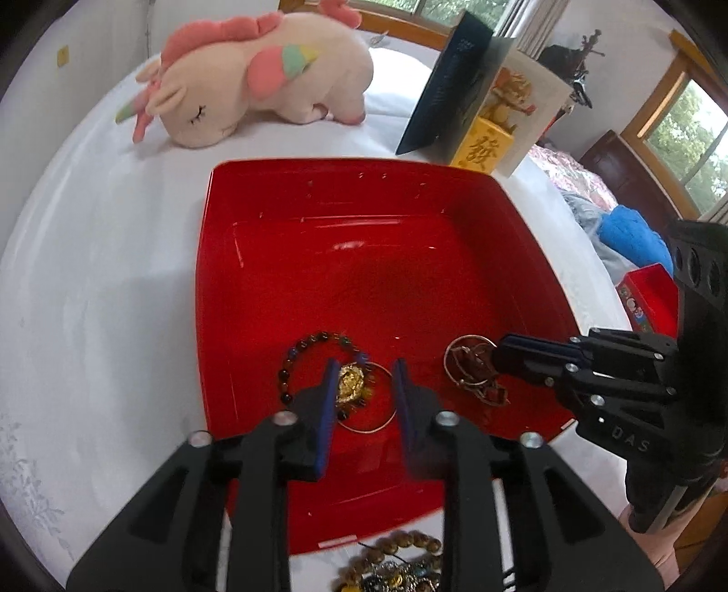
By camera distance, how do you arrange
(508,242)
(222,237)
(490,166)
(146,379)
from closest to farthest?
(146,379) → (222,237) → (508,242) → (490,166)

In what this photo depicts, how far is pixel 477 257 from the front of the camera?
26.7 centimetres

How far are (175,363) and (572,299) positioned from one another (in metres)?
0.42

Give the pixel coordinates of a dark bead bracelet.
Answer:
(291, 360)

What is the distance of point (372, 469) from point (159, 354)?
163 millimetres

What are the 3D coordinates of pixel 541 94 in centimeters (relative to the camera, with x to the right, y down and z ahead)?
(25.0, -29.1, 25.6)

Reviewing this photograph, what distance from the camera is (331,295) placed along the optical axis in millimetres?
210

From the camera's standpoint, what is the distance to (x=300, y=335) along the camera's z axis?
189mm

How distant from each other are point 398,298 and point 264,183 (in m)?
0.14

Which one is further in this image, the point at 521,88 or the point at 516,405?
the point at 521,88

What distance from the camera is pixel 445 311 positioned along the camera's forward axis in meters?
0.23

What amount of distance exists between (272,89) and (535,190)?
0.45 metres

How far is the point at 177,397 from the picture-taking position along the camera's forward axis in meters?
0.14

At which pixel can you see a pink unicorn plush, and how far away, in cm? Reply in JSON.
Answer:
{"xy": [255, 78], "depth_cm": 18.8}

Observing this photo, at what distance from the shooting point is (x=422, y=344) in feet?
0.69

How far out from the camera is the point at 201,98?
0.598ft

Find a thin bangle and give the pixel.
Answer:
(378, 424)

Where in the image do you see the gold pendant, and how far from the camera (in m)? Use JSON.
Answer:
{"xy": [349, 385], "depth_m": 0.172}

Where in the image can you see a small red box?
(651, 296)

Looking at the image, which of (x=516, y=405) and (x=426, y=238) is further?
(x=426, y=238)

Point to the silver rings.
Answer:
(460, 364)

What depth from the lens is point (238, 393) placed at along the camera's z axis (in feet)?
0.52

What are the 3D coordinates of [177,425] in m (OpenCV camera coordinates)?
(-0.121, 0.081, 0.136)
